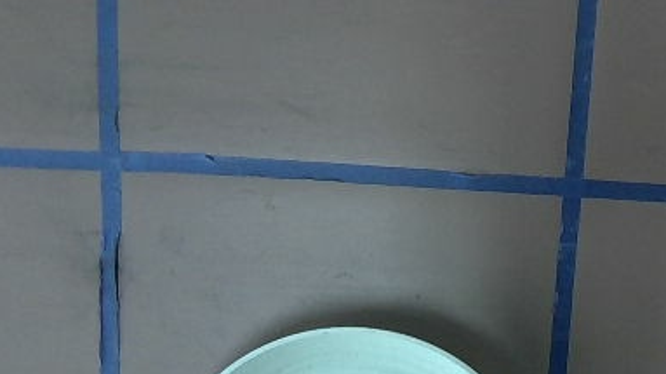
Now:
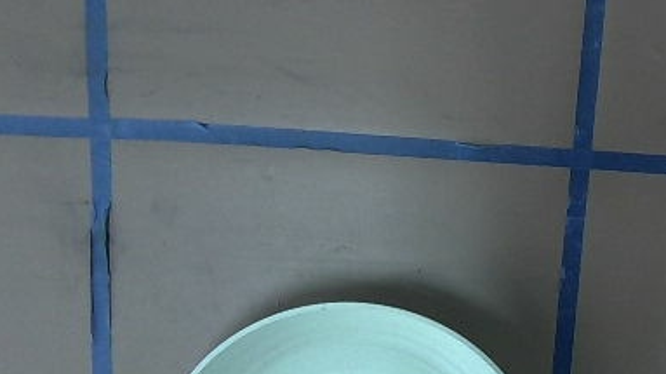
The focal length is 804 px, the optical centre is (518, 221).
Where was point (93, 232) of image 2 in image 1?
[102, 261]
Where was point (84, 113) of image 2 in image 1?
[95, 147]
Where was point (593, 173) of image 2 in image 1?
[584, 201]
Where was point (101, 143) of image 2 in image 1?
[111, 175]
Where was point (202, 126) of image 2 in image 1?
[209, 158]
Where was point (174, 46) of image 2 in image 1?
[182, 82]
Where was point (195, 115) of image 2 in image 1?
[202, 148]
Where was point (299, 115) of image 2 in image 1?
[302, 147]
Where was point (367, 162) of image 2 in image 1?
[367, 192]
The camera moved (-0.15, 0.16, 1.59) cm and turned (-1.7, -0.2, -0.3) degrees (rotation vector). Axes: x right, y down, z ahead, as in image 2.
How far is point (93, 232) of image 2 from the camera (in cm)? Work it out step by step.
Match in image 1: (102, 261)
Lens distortion: small
Corrected for the turn = (102, 261) rotated by (1.7, 0.2, 0.3) degrees = (106, 235)
Disparity in x = 106 - 93 = 13 px
Pixels from centre = 106 - 518 = -412 px
Depth = (focal length × move right - pixels from centre × move ahead) / disparity = (804 × (-0.15) - (-412) × 1.59) / 13 = (-120.6 - (-655.08)) / 13 = 534.48 / 13 = 41.1 cm
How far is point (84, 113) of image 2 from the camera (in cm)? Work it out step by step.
Match in image 1: (95, 147)
Lens distortion: small
Corrected for the turn = (95, 147) rotated by (1.7, 0.2, 0.3) degrees = (98, 121)
Disparity in x = 98 - 84 = 14 px
Pixels from centre = 98 - 518 = -420 px
Depth = (focal length × move right - pixels from centre × move ahead) / disparity = (804 × (-0.15) - (-420) × 1.59) / 14 = (-120.6 - (-667.8)) / 14 = 547.2 / 14 = 39.1 cm
